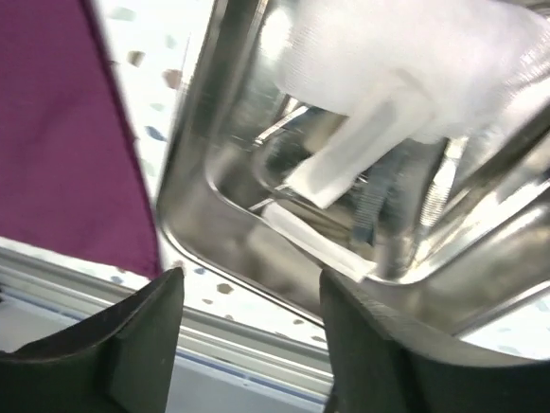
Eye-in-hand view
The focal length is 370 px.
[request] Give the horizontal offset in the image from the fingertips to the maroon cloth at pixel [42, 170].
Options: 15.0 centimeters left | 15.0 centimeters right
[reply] 15.0 centimeters left
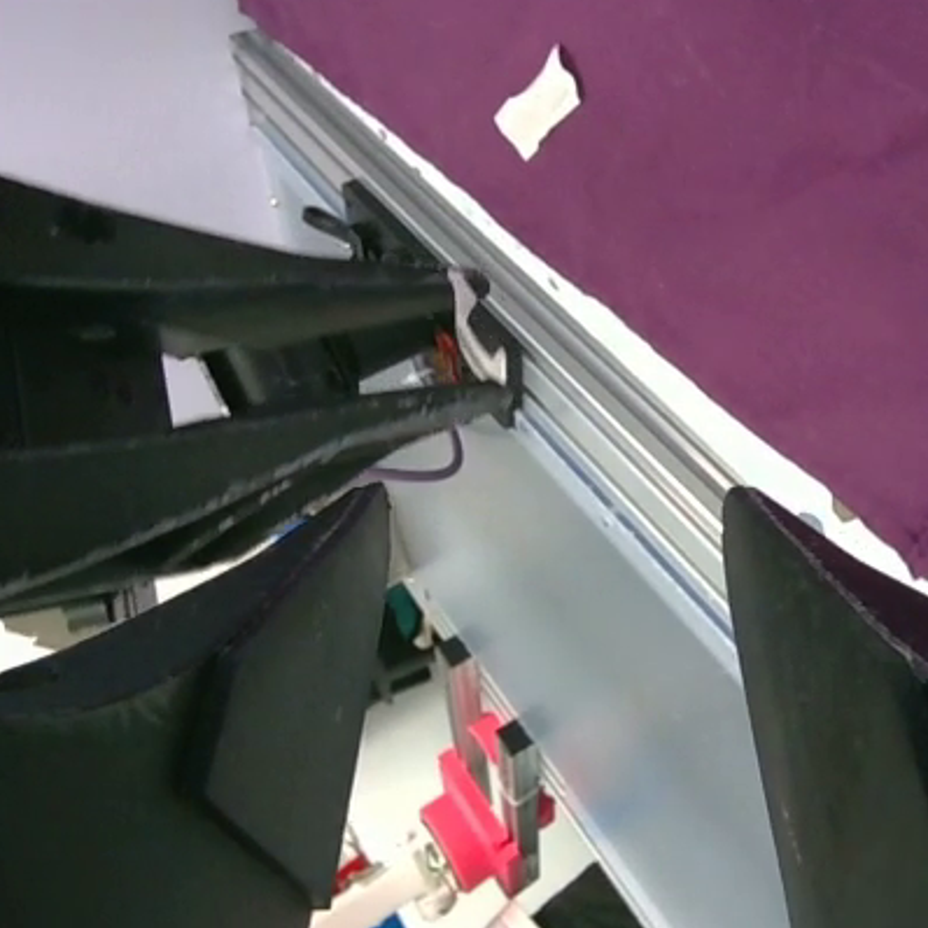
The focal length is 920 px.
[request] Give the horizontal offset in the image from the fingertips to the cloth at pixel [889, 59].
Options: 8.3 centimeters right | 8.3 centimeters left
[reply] 8.3 centimeters right
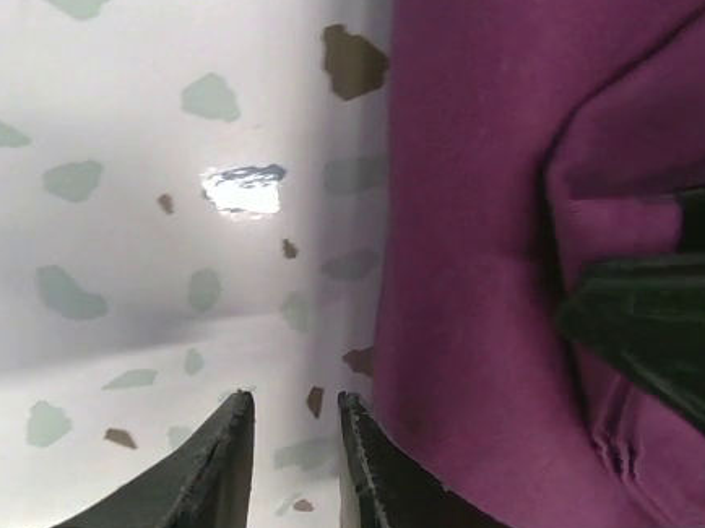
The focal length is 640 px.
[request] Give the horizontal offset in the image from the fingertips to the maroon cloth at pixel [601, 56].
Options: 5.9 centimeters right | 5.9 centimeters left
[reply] 5.9 centimeters right
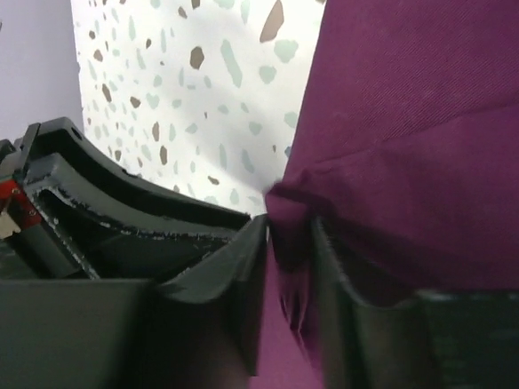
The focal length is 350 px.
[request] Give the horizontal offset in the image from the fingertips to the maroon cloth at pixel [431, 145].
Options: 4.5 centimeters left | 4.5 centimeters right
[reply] 4.5 centimeters right
